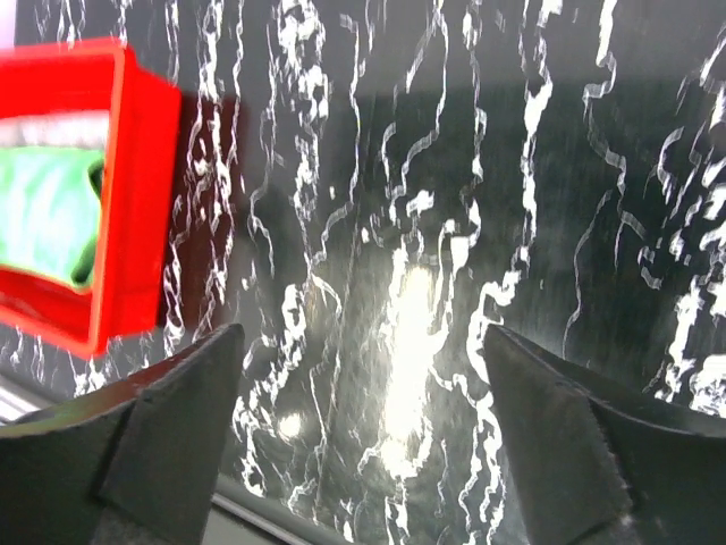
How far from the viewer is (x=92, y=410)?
78 mm

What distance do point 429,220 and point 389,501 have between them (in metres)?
0.226

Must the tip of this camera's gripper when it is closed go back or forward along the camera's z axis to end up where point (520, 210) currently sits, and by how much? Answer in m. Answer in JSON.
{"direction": "forward", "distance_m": 0.157}

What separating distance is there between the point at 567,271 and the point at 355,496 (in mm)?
249

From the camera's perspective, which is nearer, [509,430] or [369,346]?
[509,430]

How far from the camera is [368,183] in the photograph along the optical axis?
1.183 feet

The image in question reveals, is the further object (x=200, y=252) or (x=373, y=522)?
(x=200, y=252)

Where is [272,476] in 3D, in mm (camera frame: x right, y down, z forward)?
(-88, 185, 412)

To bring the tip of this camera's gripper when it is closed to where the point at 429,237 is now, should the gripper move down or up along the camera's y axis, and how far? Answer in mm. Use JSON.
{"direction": "up", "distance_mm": 49}

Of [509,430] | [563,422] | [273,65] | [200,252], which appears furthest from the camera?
[200,252]

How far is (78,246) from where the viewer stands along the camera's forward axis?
462 mm

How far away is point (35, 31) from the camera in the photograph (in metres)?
0.592

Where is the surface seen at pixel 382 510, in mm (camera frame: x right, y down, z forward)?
(12, 190, 360)

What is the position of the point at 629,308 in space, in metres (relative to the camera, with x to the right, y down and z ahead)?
(0.164, 0.019, 0.276)

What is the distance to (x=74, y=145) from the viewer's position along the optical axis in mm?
499

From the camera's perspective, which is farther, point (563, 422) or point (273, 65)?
point (273, 65)

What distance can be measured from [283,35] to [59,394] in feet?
1.738

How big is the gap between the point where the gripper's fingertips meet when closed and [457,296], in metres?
0.191

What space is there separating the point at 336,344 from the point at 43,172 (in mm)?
405

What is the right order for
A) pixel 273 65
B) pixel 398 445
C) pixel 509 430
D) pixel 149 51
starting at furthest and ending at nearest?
pixel 149 51 → pixel 273 65 → pixel 398 445 → pixel 509 430

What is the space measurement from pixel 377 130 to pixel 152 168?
234mm

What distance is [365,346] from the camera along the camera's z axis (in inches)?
14.34

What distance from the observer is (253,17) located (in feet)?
1.361

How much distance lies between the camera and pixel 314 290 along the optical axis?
0.387 metres

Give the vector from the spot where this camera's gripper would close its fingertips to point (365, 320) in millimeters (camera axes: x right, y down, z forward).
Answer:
(0, 16, 215)

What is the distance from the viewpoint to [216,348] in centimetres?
12.3

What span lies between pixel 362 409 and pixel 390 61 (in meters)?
0.281
